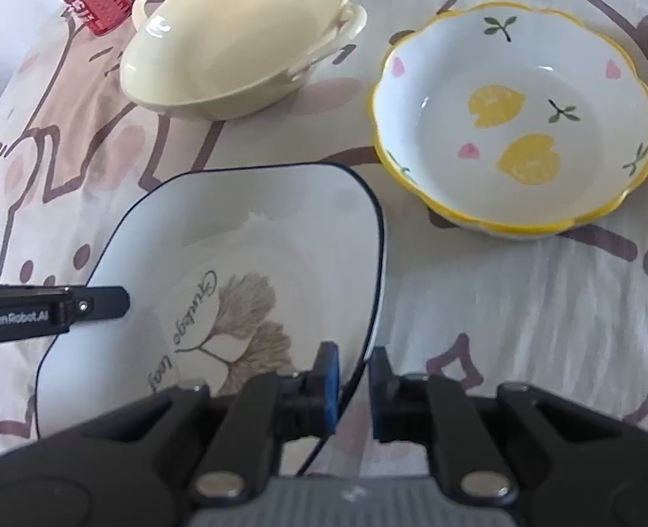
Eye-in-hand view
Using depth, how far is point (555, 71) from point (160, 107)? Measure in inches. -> 9.7
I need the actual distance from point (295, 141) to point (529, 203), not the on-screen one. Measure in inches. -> 5.9
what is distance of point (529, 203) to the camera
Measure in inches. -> 8.4
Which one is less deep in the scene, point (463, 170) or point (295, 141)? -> point (463, 170)
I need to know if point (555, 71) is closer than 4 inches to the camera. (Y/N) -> N
